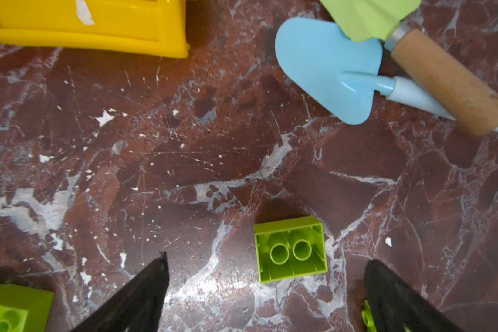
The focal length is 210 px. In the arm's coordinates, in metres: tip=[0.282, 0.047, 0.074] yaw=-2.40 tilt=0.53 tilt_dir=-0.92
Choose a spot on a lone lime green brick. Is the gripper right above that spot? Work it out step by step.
Lone lime green brick: pixel (290, 249)
Where the gripper would land: (257, 233)
Offset right in the image ~ 0.025 m
Offset up in the image ~ -0.016 m
Image right, in the arm's axes = (cos(yaw), sin(yaw)) = (cos(-2.40), sin(-2.40)) = (-0.737, -0.675)
Image up, in the arm's axes = (-sin(yaw), cos(yaw)) = (0.675, -0.737)
Move = offset right * image right + offset up * image up = 0.025 * (-0.737, -0.675) + (-0.016) * (0.675, -0.737) = (-0.029, -0.005) m
Target = tip + move = (0.282, 0.047) + (-0.029, -0.005) = (0.253, 0.042) m
Distance to move = sqrt((-0.029)**2 + (-0.005)**2) = 0.029 m
Lined up (within 0.02 m)? 0.029 >= 0.02, so no
